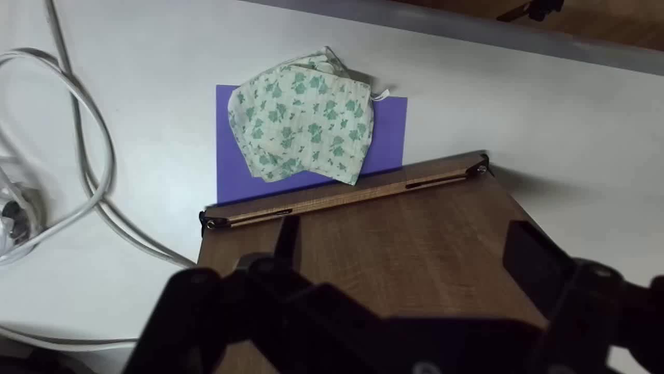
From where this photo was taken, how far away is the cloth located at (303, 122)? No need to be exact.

492mm

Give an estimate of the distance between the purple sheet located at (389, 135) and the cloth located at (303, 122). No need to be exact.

125mm

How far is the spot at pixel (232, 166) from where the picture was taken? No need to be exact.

525mm

